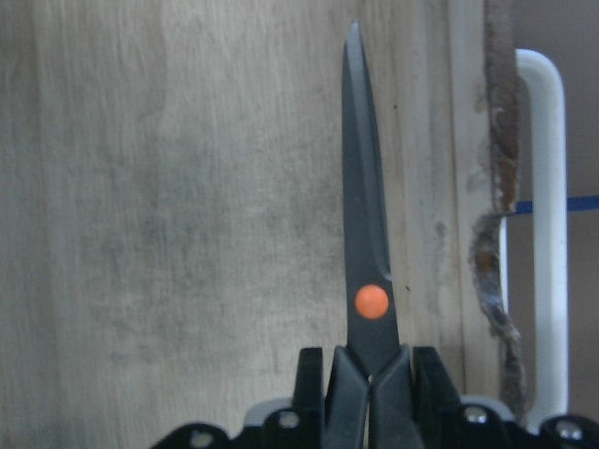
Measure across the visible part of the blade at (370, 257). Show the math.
Real size ~ 10.6 cm
Edges: (363, 48), (374, 374)
Size in the image = sqrt((374 - 363)**2 + (374 - 48)**2) = 326 px
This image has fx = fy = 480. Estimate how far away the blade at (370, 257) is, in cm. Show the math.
Distance = focal length * real size / size in the image = 480 * 10.6 / 326 = 15.6 cm
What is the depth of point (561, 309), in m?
0.199
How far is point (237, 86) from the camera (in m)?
0.209
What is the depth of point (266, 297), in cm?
21.7
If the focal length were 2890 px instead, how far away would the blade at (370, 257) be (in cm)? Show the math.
Distance = focal length * real size / size in the image = 2890 * 10.6 / 326 = 94.0 cm
